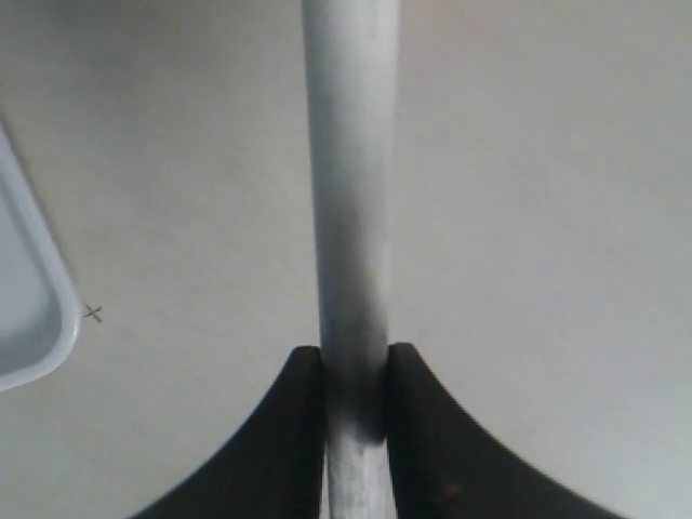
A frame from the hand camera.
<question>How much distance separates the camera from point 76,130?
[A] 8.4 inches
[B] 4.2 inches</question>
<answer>[A] 8.4 inches</answer>
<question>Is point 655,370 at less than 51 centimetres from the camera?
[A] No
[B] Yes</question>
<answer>[B] Yes</answer>
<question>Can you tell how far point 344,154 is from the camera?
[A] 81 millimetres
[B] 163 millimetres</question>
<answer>[A] 81 millimetres</answer>
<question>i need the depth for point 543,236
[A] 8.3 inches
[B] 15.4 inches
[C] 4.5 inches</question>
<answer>[A] 8.3 inches</answer>
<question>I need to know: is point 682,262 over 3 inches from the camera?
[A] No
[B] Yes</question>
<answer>[B] Yes</answer>
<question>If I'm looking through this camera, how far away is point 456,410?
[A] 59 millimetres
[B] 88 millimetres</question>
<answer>[B] 88 millimetres</answer>
